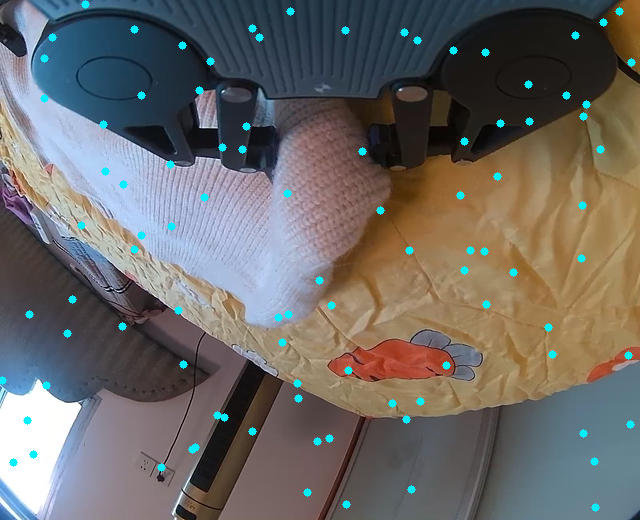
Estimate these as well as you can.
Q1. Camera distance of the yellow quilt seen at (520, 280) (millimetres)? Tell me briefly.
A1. 155 mm.

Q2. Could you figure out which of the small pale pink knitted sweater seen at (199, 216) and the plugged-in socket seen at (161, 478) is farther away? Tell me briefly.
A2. Farther: the plugged-in socket

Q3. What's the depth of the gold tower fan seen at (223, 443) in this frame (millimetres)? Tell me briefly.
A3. Looks like 644 mm.

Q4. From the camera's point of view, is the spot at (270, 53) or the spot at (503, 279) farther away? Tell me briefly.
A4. The spot at (503, 279), I'd say.

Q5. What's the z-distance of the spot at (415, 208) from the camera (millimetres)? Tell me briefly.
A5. 154 mm.

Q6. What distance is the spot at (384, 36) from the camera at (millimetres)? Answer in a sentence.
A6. I'd estimate 43 mm.

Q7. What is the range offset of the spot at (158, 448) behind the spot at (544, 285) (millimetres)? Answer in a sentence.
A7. My estimate is 731 mm.

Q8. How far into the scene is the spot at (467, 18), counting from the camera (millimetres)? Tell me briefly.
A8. 35 mm from the camera.

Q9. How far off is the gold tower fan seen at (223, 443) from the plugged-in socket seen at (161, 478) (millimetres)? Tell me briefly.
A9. Straight line: 590 mm.

